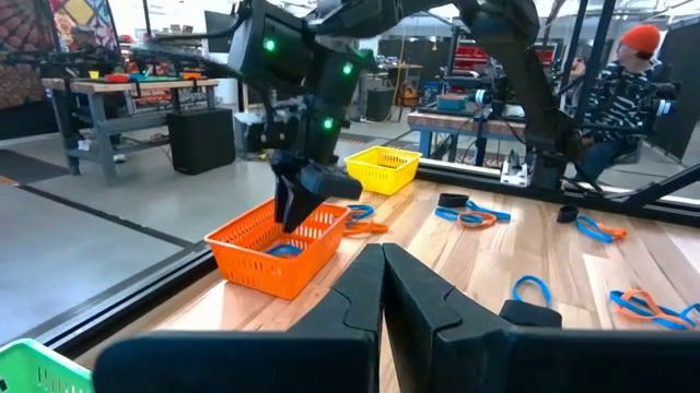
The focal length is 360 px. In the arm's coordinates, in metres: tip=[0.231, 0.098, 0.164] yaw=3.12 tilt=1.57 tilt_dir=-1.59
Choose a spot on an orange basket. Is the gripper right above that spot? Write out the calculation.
Orange basket: at (278, 274)
Spot straight below the gripper: below the picture
Offset right in the picture ≈ -0.083 m
Offset up in the picture ≈ 0.208 m
Picture right, in the arm's axes = (cos(yaw), sin(yaw)) = (cos(3.12), sin(3.12)) = (-1.000, 0.022)
Picture up, in the arm's axes = (-sin(yaw), cos(yaw)) = (-0.022, -1.000)
Move = offset right × picture right + offset up × picture up = -0.083 × (-1.000, 0.022) + 0.208 × (-0.022, -1.000) = (0.078, -0.210) m
Target = tip + move = (0.231, 0.098) + (0.078, -0.210) = (0.309, -0.112) m
Distance to move = √(0.078² + (-0.210)²) = 0.224 m
Lined up (within 0.02 m)? 0.224 ≥ 0.02, so no
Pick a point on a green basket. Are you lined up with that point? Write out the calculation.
Green basket: at (37, 371)
Spot straight below the gripper: below the picture
Offset right in the picture ≈ -0.210 m
Offset up in the picture ≈ 0.076 m
Picture right, in the arm's axes = (cos(yaw), sin(yaw)) = (cos(3.12), sin(3.12)) = (-1.000, 0.022)
Picture up, in the arm's axes = (-sin(yaw), cos(yaw)) = (-0.022, -1.000)
Move = offset right × picture right + offset up × picture up = -0.210 × (-1.000, 0.022) + 0.076 × (-0.022, -1.000) = (0.208, -0.081) m
Target = tip + move = (0.231, 0.098) + (0.208, -0.081) = (0.439, 0.017) m
Distance to move = √(0.208² + (-0.081)²) = 0.223 m
Lined up (within 0.02 m)? 0.223 ≥ 0.02, so no
